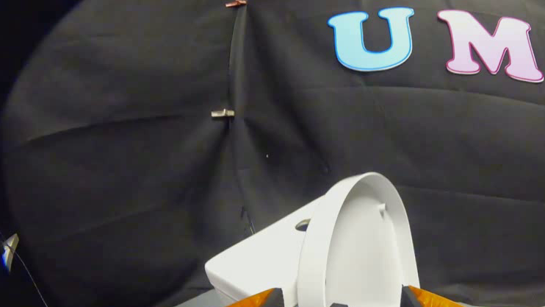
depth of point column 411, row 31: 658 mm
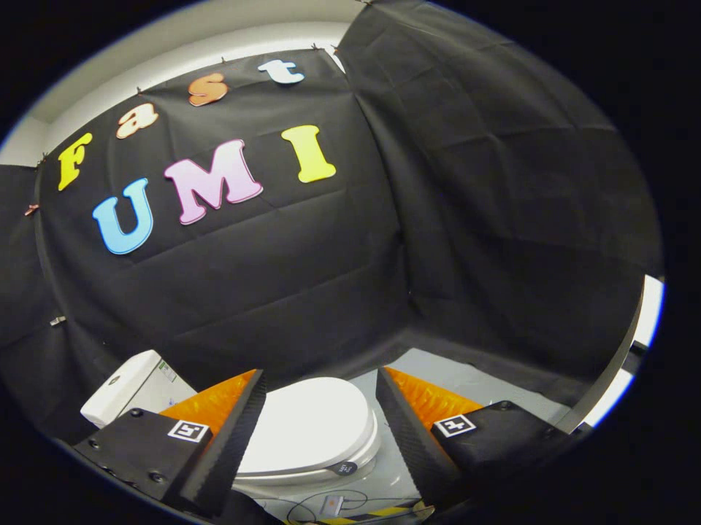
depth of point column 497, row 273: 729 mm
